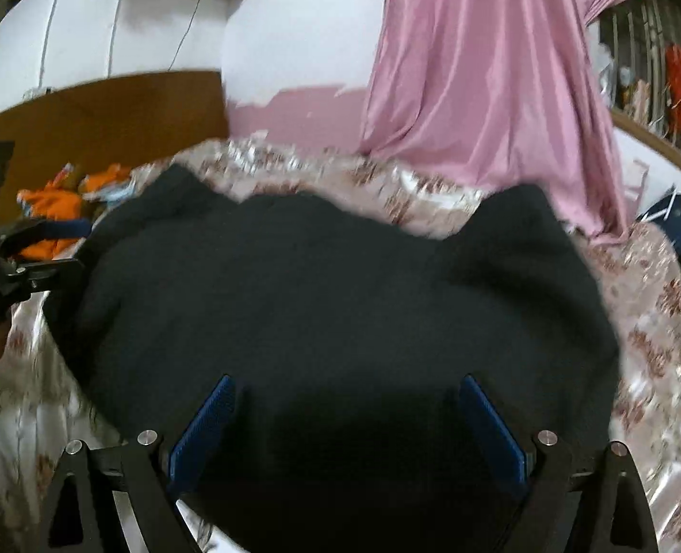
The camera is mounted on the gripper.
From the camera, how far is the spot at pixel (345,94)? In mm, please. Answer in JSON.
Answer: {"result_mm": 1153}
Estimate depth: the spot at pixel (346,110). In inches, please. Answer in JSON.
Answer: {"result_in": 46.8}
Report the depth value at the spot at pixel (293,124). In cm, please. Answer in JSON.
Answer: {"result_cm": 134.1}
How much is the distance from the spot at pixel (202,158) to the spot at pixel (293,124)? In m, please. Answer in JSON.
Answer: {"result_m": 0.485}
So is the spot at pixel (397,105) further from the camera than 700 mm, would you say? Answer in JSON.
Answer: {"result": true}
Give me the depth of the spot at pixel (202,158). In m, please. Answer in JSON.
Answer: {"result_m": 1.158}
